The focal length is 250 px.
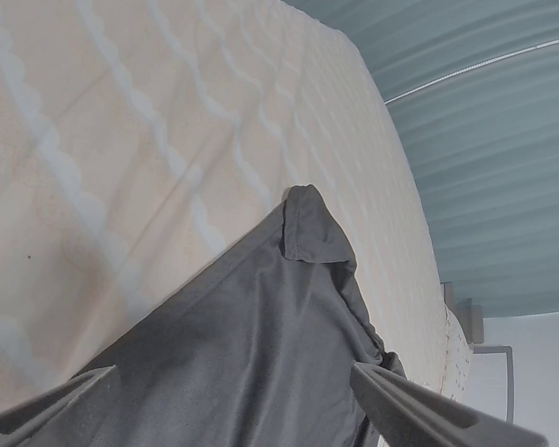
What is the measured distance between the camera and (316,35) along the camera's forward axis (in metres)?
0.58

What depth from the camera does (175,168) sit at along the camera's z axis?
0.17m

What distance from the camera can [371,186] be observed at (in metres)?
0.53

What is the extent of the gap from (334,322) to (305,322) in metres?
0.06

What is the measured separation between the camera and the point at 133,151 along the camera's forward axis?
0.486 feet

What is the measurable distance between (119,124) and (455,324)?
179.2 cm

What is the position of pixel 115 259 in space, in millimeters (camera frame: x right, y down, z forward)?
(-94, 20, 125)

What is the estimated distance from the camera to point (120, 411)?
0.10m

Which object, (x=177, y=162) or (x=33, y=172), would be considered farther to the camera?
(x=177, y=162)

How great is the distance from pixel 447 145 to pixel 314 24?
3.569ft

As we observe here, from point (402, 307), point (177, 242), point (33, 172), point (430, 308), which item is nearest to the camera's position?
point (33, 172)

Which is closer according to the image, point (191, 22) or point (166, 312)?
point (166, 312)

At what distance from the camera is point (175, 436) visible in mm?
117

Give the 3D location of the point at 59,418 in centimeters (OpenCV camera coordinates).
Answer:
(-5.6, 5.1, 3.7)

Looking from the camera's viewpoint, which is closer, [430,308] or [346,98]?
[346,98]

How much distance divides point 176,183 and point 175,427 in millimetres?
169

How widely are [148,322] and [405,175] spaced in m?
1.05

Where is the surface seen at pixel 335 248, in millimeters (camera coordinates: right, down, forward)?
(63, 27, 282)

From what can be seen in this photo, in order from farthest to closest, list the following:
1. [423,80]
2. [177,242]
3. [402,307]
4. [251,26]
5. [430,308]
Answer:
[423,80] → [430,308] → [402,307] → [251,26] → [177,242]

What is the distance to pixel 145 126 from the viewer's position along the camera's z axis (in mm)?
159

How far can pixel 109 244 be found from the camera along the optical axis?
123mm

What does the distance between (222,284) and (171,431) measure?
4.29 inches

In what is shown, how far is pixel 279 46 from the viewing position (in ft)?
1.22
